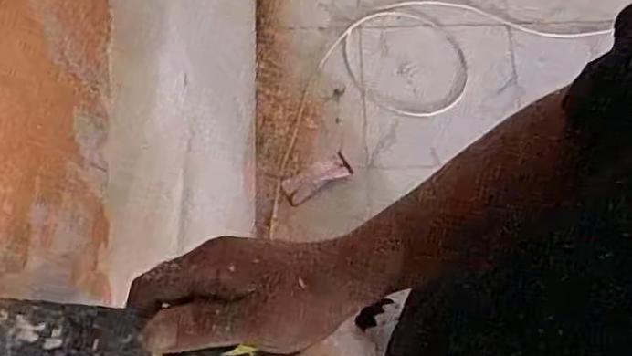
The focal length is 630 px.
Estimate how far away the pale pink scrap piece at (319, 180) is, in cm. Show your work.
Edges: (284, 196), (347, 161)
Physical size ~ 17.4 cm
Size in pixels = sqrt((347 - 284)**2 + (196 - 161)**2) = 72 px
Distance = focal length * physical size / size in pixels = 630 * 17.4 / 72 = 152.2 cm
